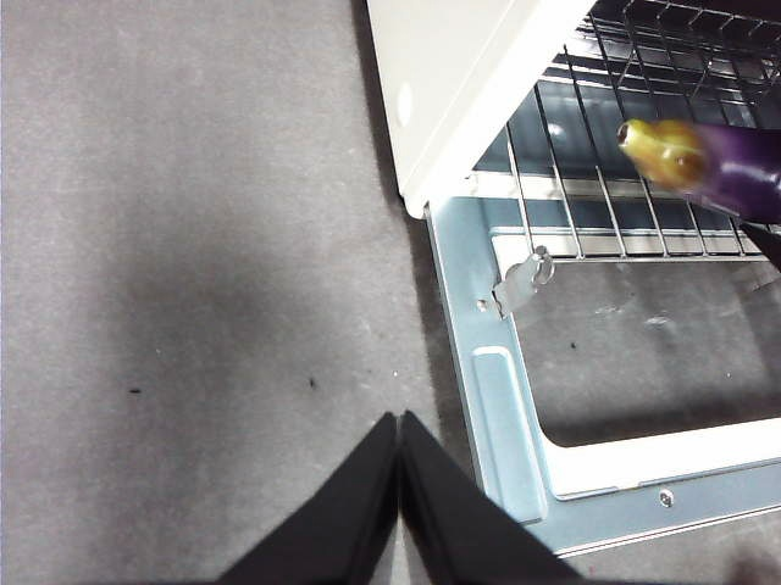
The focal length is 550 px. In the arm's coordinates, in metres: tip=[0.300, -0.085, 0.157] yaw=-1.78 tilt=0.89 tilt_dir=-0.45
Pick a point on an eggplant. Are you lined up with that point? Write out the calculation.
Eggplant: at (720, 167)
Going straight down, the gripper lands at: (312, 509)
Error right in the picture ≈ 0.169 m
Error up in the picture ≈ 0.145 m
Picture right, in the arm's axes = (cos(yaw), sin(yaw)) = (cos(-1.78), sin(-1.78)) = (-0.208, -0.978)
Picture up, in the arm's axes = (-sin(yaw), cos(yaw)) = (0.978, -0.208)
Move = error right × picture right + error up × picture up = 0.169 × (-0.208, -0.978) + 0.145 × (0.978, -0.208) = (0.107, -0.195) m
Target = tip + move = (0.300, -0.085) + (0.107, -0.195) = (0.407, -0.280) m
Distance to move = √(0.107² + (-0.195)²) = 0.222 m
Lined up (within 0.02 m)? 0.222 ≥ 0.02, so no
